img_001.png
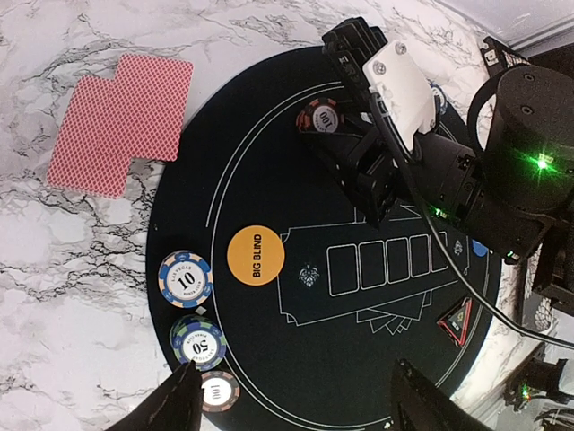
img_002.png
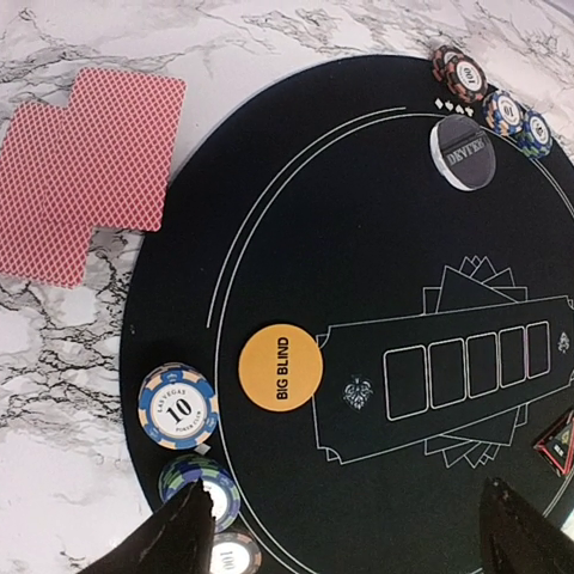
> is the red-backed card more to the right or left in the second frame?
left
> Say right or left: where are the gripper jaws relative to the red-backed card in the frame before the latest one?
right
